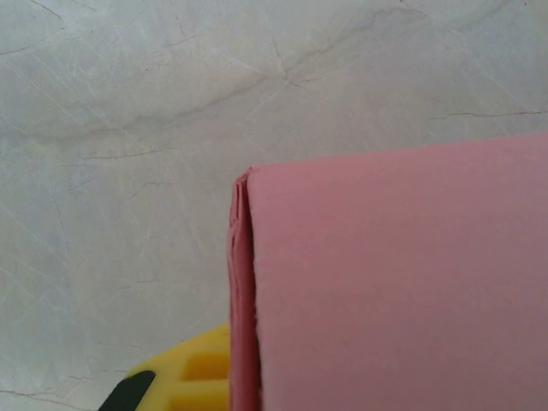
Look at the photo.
**Question:** the depth at point (87, 307)?
a) 7.3 cm
b) 13.4 cm
**Answer:** b)

**Question:** How far away does point (440, 96) sit from the point where this was shot?
a) 15.0 cm
b) 3.5 cm
c) 7.2 cm
**Answer:** a)

**Question:** What's the depth of point (112, 135) in this frame?
a) 44.5 cm
b) 26.0 cm
c) 15.2 cm
**Answer:** c)

